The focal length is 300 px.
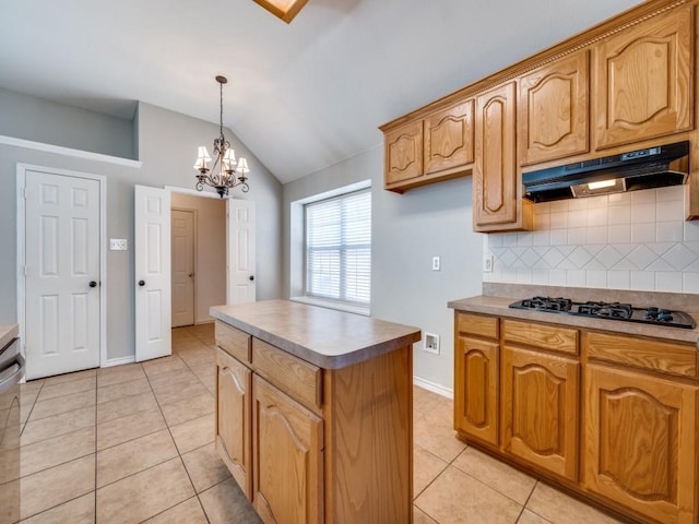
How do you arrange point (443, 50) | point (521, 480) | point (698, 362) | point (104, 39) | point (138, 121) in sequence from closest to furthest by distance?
point (698, 362)
point (521, 480)
point (443, 50)
point (104, 39)
point (138, 121)

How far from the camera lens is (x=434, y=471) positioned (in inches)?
67.4

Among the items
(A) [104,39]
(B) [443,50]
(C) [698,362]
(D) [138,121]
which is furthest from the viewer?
(D) [138,121]

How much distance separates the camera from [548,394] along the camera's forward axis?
1527 mm

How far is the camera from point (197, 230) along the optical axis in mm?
5367

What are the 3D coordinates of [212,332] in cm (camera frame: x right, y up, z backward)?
(-227, -117, -489)

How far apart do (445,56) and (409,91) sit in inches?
15.7

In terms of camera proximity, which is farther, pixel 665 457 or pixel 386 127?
pixel 386 127

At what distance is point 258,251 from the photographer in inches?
179

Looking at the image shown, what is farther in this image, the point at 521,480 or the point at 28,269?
the point at 28,269

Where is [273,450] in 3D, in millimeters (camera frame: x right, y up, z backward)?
(-298, -740, -1158)

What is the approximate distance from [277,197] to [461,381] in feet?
12.7

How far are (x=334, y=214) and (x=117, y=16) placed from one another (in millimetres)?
2754

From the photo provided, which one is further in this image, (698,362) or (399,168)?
(399,168)

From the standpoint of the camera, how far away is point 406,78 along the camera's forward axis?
239 centimetres

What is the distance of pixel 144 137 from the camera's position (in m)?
3.51

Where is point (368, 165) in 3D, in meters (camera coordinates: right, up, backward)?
(0.21, 1.08, -3.28)

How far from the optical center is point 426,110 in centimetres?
232

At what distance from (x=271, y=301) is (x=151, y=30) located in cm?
248

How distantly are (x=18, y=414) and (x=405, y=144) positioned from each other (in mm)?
2744

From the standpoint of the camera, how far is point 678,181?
152 cm

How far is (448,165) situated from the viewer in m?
2.21

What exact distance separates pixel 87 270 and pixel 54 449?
2.00m
